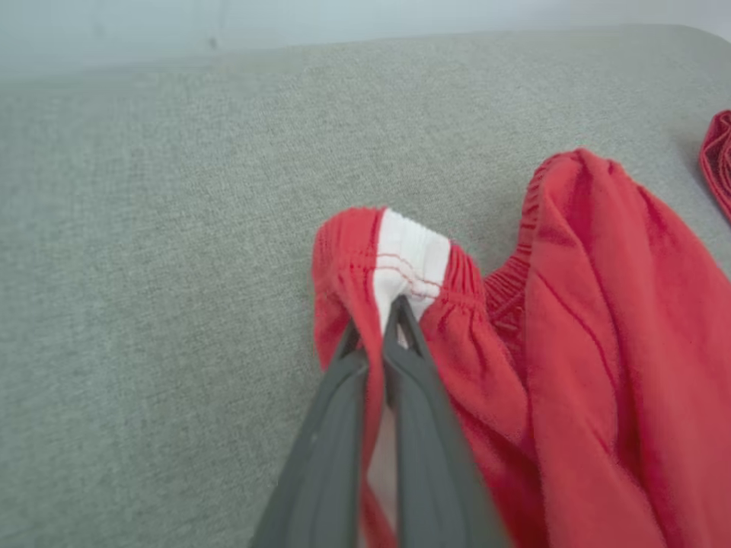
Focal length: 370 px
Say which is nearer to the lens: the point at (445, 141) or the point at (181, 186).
the point at (181, 186)

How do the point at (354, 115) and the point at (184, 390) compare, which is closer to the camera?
the point at (184, 390)

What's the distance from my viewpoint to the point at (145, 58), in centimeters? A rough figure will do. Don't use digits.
thirty-three centimetres

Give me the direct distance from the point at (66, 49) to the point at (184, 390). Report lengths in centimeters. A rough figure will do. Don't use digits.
thirty-four centimetres

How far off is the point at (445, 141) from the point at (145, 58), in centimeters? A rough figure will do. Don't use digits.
thirty centimetres

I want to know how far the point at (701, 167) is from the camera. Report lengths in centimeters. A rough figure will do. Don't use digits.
twenty-one centimetres

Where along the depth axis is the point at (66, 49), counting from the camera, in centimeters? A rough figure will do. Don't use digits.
twenty-nine centimetres

